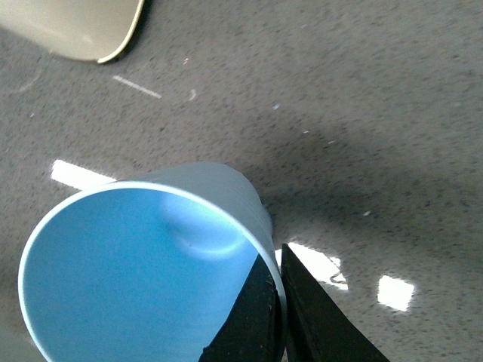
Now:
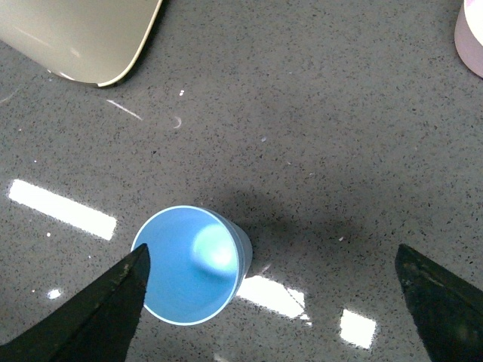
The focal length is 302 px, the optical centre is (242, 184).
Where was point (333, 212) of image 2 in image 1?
[357, 184]
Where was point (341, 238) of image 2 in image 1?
[367, 213]
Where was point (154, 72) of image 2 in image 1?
[155, 41]
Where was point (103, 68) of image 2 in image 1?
[101, 42]
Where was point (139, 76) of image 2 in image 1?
[141, 47]
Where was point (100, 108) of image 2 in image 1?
[105, 86]
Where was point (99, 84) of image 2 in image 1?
[99, 60]
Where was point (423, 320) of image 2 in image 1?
on the gripper
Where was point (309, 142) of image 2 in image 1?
[328, 105]
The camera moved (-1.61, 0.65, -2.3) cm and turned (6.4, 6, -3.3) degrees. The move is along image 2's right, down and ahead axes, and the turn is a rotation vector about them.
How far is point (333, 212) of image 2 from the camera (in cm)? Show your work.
In image 1: (357, 184)
Lens distortion: small
Without the rotation = (357, 184) rotated by (-6.4, -6, 3.3) degrees = (322, 223)
Disparity in x = 322 − 333 = -11 px
Pixels from centre = 322 − 242 = 80 px
Depth = (focal length × move right − pixels from centre × move ahead) / disparity = (302 × (-1.61) − 80 × (-2.3)) / (-11) = (-486.22 − (-184)) / (-11) = -302.22 / (-11) = 27.5 cm
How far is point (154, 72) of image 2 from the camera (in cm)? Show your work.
In image 1: (155, 41)
Lens distortion: small
Without the rotation = (155, 41) rotated by (-6.4, -6, 3.3) degrees = (132, 71)
Disparity in x = 132 − 154 = -22 px
Pixels from centre = 132 − 242 = -110 px
Depth = (focal length × move right − pixels from centre × move ahead) / disparity = (302 × (-1.61) − (-110) × (-2.3)) / (-22) = (-486.22 − 253) / (-22) = -739.22 / (-22) = 33.6 cm
